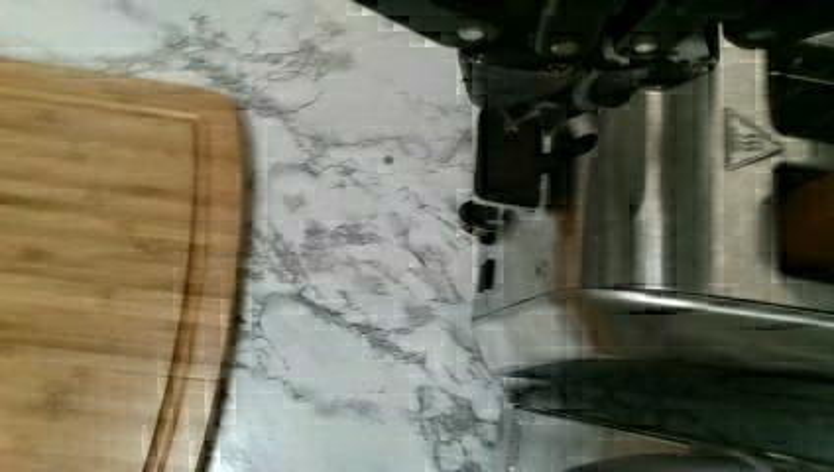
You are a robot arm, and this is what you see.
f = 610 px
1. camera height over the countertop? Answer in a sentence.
The camera is at 362 mm.
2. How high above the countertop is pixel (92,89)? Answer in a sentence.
It's 19 mm up.
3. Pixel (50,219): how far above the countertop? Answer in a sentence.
Its height is 19 mm.
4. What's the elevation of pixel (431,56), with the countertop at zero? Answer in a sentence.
It's 0 mm up.
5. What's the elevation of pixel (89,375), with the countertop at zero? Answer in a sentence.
Its height is 18 mm.
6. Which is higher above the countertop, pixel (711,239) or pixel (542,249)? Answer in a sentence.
It's pixel (711,239).
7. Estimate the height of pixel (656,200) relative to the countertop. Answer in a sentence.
It's 178 mm up.
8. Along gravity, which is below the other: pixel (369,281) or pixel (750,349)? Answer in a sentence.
Pixel (369,281) is lower.
